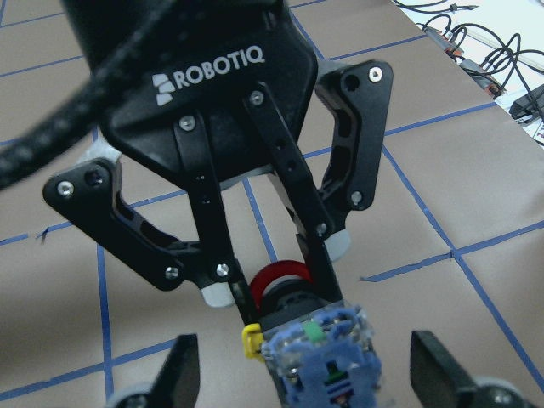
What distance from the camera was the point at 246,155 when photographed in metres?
0.149

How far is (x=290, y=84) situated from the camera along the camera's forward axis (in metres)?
0.145

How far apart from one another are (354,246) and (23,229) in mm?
515

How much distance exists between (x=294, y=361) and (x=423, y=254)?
1.524 ft

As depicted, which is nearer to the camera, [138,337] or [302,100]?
[302,100]

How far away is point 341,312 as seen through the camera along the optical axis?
0.137 m

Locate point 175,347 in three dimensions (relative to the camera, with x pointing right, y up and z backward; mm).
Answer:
(-35, -50, -139)

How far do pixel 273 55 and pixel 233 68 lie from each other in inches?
0.59

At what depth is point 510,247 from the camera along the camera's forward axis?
1.775 feet

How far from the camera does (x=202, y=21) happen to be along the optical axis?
0.387ft

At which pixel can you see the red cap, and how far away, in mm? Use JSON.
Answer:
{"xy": [277, 270], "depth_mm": 183}

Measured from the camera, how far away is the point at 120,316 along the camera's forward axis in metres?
0.525

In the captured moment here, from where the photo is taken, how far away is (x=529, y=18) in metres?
0.871

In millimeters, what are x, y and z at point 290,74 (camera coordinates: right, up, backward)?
(6, 47, -144)

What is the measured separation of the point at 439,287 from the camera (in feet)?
1.688

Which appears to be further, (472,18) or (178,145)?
(472,18)

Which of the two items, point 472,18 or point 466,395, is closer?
point 466,395

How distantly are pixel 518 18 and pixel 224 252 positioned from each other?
101.3 centimetres
